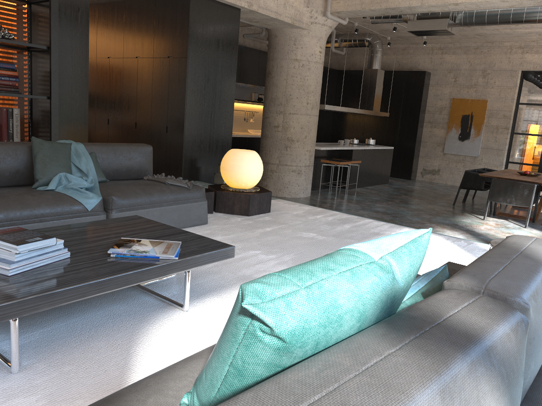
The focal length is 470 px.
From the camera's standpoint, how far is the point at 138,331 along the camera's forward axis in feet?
7.16

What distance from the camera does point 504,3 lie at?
6627mm

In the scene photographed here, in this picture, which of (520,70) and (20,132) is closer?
(20,132)

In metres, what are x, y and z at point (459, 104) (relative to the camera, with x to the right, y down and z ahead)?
(5.09, -2.67, 12.70)

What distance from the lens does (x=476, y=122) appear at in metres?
12.5

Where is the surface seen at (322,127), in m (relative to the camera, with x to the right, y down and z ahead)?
(1.55, -2.29, 14.28)

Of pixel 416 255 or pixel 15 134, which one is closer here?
pixel 416 255

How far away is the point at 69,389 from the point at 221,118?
576cm

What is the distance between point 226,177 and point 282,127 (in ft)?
12.9

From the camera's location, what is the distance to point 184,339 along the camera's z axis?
2.15m

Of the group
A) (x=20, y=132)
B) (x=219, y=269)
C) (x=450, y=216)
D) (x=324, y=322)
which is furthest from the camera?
(x=450, y=216)

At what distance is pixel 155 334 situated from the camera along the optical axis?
2.17 m

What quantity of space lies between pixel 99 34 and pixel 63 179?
4993mm

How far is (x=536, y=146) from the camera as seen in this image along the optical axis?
39.1ft

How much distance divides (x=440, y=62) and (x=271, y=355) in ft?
44.8

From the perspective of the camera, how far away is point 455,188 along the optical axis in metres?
12.4

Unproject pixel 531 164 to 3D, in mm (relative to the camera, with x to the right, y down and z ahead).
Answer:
(6666, -995, 12003)

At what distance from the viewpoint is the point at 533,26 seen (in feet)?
32.7

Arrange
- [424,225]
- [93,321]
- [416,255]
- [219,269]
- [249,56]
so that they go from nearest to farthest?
[416,255] < [93,321] < [219,269] < [424,225] < [249,56]

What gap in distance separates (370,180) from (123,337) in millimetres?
9713

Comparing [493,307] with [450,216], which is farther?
[450,216]

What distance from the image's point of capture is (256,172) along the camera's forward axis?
16.1 ft

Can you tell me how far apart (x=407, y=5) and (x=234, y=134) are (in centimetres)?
536
